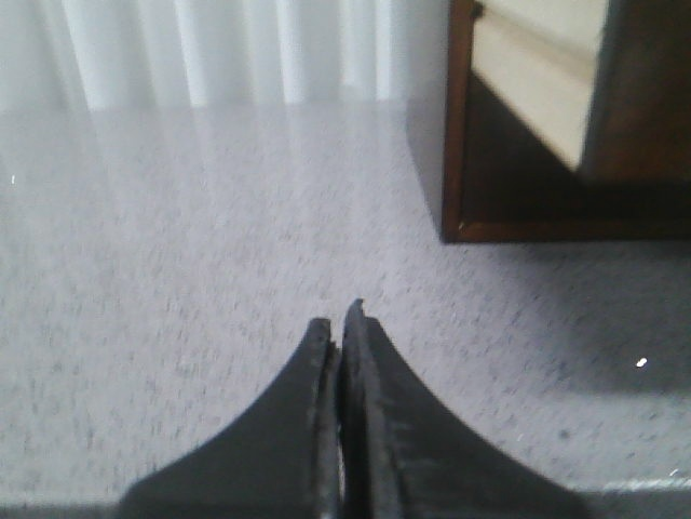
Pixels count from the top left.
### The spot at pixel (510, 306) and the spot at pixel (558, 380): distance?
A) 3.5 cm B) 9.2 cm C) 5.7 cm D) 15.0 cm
C)

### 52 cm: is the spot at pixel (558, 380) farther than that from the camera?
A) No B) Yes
A)

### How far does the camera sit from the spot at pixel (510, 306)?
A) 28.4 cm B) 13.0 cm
A)

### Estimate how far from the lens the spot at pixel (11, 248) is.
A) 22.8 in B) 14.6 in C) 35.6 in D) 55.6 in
B)

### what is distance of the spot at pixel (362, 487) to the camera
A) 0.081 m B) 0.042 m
A)

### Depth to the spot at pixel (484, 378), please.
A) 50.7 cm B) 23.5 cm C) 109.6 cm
B)

